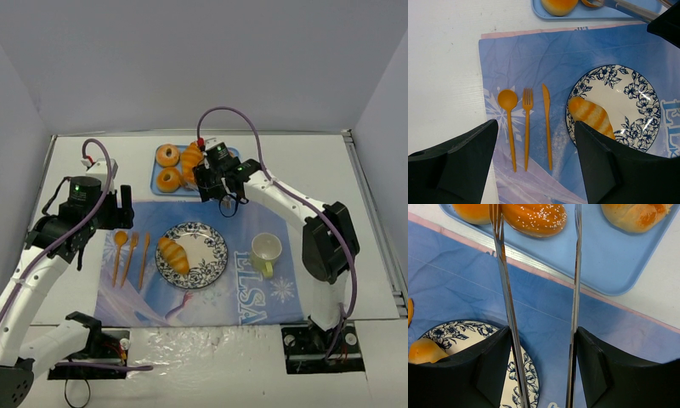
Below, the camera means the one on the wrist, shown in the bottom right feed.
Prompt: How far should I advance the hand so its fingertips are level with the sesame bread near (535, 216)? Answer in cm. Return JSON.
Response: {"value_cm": 11.9}

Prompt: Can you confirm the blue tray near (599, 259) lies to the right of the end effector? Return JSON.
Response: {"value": true}

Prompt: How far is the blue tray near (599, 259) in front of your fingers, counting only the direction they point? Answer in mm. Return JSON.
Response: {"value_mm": 125}

